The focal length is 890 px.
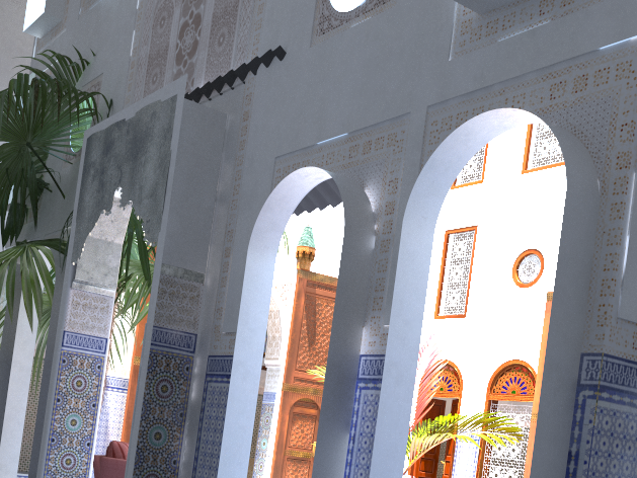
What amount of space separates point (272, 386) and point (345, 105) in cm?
536

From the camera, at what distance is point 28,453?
973cm

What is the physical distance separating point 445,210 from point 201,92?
220 inches

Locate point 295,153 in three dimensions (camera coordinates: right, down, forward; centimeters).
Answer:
(-10, -36, 397)

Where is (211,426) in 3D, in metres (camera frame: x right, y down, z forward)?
(-0.49, 0.86, 4.01)

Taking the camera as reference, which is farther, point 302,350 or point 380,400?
point 302,350

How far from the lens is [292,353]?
8.65m

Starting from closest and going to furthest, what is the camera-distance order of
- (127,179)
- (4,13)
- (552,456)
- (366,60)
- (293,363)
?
(552,456) → (366,60) → (127,179) → (293,363) → (4,13)

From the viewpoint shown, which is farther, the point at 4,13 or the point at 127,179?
the point at 4,13

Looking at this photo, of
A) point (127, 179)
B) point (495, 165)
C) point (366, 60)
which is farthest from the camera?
point (495, 165)

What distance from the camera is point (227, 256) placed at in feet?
13.9

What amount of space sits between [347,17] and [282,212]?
0.82 m

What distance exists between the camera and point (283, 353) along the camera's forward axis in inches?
342

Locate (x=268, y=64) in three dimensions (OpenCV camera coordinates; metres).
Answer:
(-0.23, -0.78, 4.31)

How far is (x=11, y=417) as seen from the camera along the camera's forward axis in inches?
235

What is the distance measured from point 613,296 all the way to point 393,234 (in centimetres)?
97

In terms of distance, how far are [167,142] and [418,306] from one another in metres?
1.82

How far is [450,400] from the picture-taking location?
1237 centimetres

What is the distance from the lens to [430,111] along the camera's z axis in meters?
3.32

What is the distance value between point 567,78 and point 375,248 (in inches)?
35.2

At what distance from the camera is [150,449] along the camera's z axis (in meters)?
4.08

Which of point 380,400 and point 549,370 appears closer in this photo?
point 549,370

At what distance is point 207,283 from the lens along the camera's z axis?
4371 millimetres
